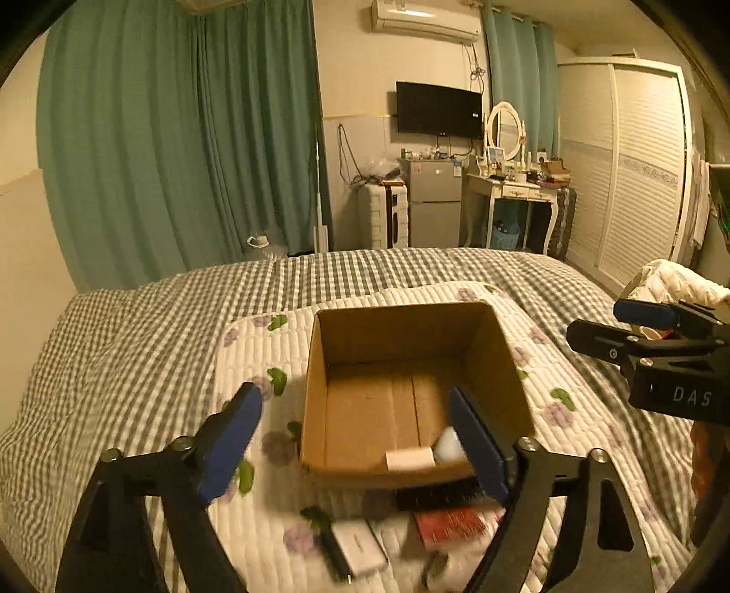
### For the open cardboard box at (497, 360) and the black remote at (437, 497), which is farther from the camera?
[A] the open cardboard box
[B] the black remote
A

### Can you tell how far the white block at (409, 459) is from the camera?
[A] 1150 millimetres
[B] 544 millimetres
[C] 121 millimetres
[D] 257 millimetres
D

### Please compute the straight-line distance between the black remote at (437, 497) and the red packet at (451, 524).
[A] 17 millimetres
[B] 38 millimetres
B

